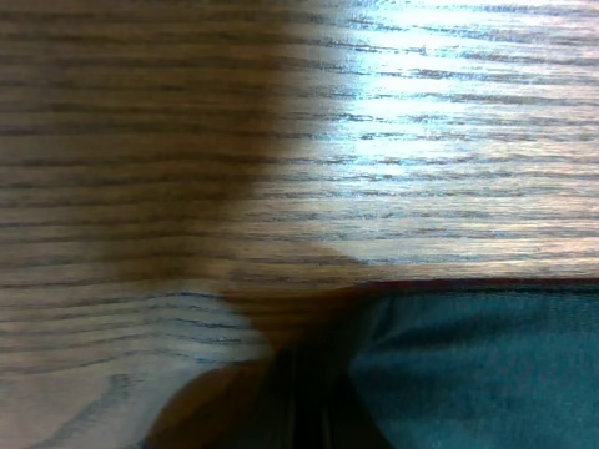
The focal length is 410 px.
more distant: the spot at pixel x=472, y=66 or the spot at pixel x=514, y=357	spot at pixel x=514, y=357
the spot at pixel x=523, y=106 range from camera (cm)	7.8
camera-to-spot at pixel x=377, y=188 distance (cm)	8.3
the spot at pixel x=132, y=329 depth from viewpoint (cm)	9.3
